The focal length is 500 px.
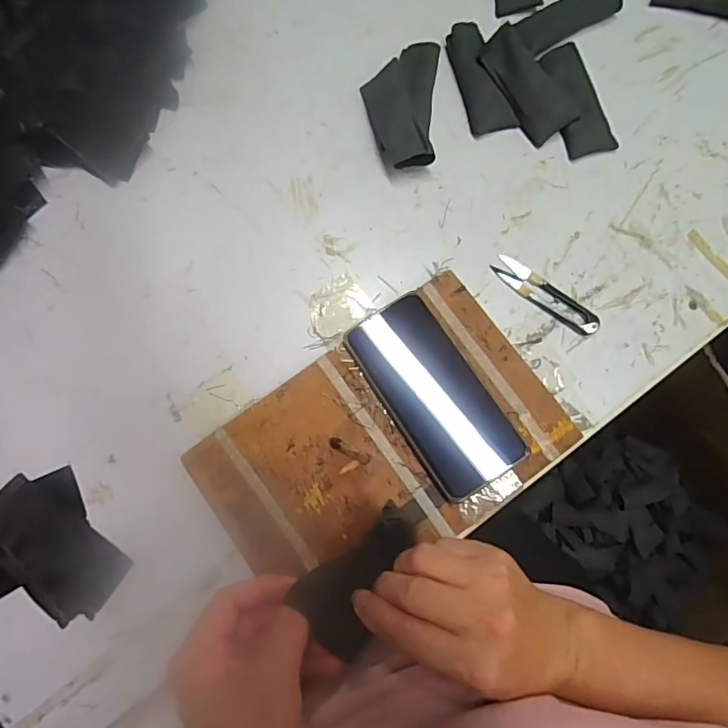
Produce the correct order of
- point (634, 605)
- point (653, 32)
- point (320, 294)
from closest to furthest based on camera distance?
point (320, 294) < point (653, 32) < point (634, 605)

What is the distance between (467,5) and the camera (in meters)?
0.501

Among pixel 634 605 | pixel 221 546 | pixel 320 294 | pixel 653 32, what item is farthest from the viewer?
pixel 634 605

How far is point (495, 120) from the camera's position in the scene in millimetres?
462

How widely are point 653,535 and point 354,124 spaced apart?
84.2cm

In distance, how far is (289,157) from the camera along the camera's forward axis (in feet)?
1.539

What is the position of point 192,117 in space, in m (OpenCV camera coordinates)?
(-0.164, -0.235, 0.479)

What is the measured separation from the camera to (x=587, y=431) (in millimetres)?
410

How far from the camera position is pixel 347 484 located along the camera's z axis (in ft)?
1.301

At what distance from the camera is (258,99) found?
483mm

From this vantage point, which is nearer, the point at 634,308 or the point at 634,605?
the point at 634,308

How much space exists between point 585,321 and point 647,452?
1.957 feet

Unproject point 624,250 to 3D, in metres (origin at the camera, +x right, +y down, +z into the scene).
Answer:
(0.230, -0.101, 0.444)

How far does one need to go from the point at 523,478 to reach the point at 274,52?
1.509 ft

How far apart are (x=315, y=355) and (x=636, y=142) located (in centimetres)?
35.4

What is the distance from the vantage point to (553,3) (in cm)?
48.2

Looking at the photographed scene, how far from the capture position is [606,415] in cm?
41.4

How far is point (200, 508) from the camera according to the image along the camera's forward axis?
405mm

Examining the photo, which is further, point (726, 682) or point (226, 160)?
point (226, 160)

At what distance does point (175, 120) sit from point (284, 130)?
0.340 ft

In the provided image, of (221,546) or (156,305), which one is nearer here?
(221,546)

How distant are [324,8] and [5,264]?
390 millimetres

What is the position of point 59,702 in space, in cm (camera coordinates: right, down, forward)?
(-23.0, 25.5, 37.9)
